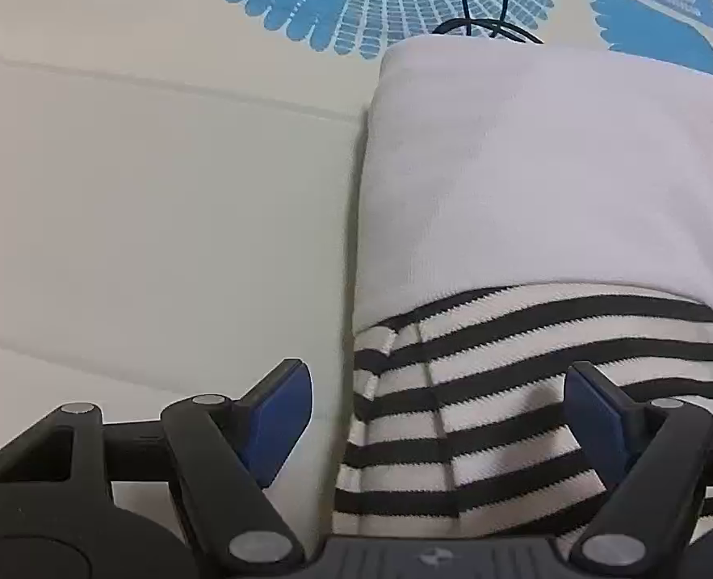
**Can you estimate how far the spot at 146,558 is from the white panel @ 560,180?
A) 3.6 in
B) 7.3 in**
B)

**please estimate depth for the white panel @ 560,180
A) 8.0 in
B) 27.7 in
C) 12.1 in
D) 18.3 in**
A)

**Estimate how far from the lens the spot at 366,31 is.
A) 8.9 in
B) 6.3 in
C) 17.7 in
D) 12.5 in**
D)

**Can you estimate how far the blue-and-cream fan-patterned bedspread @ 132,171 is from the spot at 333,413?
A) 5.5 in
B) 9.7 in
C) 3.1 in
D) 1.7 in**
A)

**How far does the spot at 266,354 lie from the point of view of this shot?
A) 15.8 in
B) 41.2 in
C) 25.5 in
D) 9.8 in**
D)

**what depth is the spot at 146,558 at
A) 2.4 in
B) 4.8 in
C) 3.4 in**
A)

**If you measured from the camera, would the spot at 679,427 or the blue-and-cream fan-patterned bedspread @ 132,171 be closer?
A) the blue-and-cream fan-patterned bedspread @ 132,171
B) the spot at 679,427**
B)

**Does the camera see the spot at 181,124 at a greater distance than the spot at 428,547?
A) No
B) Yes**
B)

